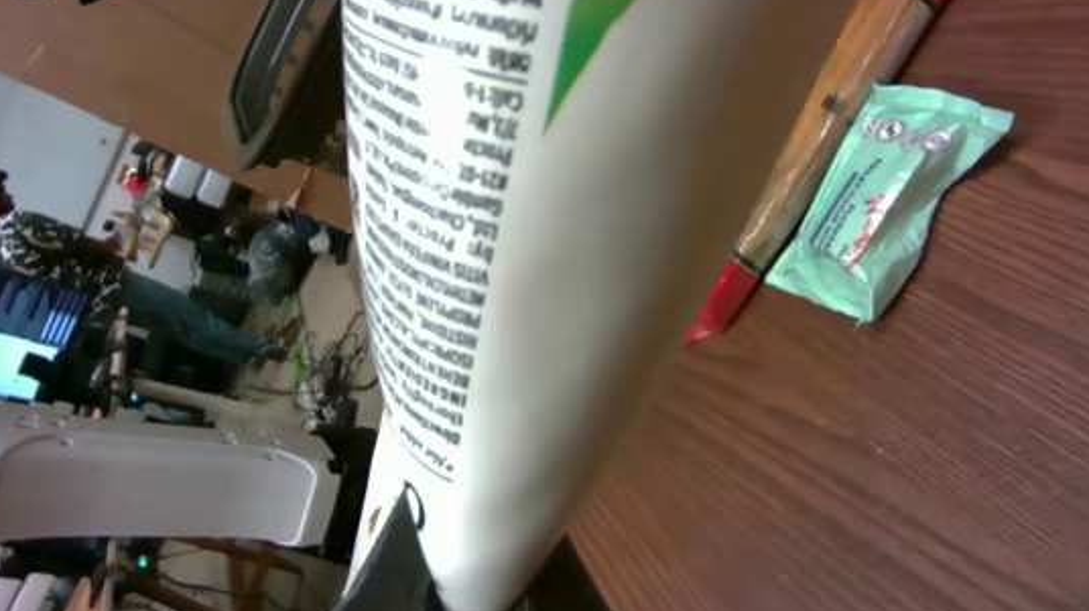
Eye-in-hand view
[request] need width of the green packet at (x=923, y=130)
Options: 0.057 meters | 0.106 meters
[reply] 0.057 meters
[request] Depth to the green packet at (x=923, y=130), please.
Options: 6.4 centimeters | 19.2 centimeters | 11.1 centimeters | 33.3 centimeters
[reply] 33.3 centimeters
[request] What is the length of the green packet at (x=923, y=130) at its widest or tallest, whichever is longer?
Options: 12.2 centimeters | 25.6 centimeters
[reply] 12.2 centimeters
